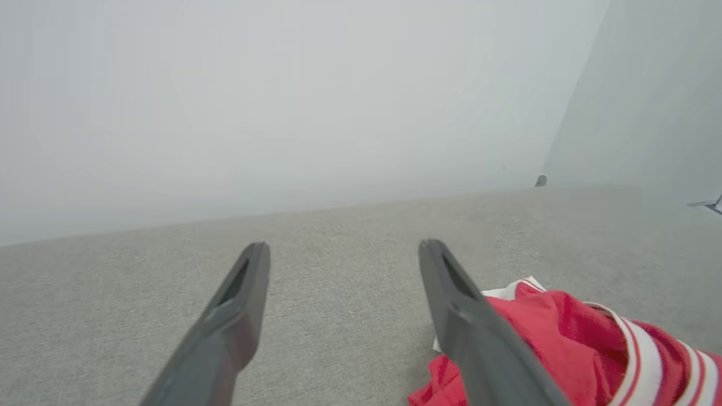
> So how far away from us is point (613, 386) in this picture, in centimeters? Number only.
22.1
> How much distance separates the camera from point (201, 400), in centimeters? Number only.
6.1
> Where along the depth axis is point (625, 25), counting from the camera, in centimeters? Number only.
79.9
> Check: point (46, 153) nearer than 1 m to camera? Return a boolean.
True
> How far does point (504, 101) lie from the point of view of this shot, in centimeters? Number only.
69.9
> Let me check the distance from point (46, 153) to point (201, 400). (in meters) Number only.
0.567
